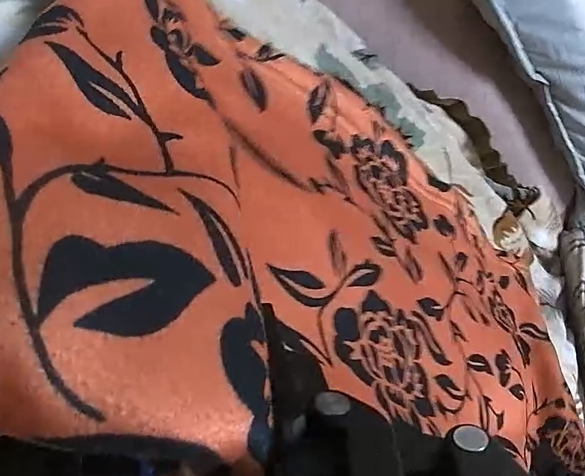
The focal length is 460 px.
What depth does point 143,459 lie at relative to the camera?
71 millimetres

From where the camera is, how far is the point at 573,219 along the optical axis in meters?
0.754

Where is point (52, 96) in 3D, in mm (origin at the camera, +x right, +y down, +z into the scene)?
(-57, -34, 95)

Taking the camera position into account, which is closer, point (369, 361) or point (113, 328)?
point (113, 328)

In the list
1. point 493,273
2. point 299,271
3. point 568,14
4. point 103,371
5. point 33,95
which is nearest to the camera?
point 103,371

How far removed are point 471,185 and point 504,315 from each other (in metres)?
0.235

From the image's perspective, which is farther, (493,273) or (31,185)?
(493,273)

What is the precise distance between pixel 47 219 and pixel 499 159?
603 millimetres

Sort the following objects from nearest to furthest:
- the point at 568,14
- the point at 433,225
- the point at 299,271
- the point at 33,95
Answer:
the point at 33,95 < the point at 299,271 < the point at 433,225 < the point at 568,14

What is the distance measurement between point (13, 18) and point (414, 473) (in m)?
0.204

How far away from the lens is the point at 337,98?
0.920ft

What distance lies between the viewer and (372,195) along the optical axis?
0.269m

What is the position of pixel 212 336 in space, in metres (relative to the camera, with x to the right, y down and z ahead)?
(-0.014, 0.018, 0.083)

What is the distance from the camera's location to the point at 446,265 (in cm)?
30.0

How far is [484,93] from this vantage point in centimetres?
55.7

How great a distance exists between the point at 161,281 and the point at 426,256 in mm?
230

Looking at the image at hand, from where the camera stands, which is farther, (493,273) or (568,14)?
(568,14)

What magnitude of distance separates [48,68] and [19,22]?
8.4 centimetres

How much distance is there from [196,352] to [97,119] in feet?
0.209

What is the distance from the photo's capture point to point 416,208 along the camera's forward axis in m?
0.309

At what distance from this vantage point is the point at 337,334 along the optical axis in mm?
176

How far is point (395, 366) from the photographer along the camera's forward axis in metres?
0.200

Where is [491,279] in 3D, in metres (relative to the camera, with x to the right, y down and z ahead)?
(0.171, 0.037, 0.365)
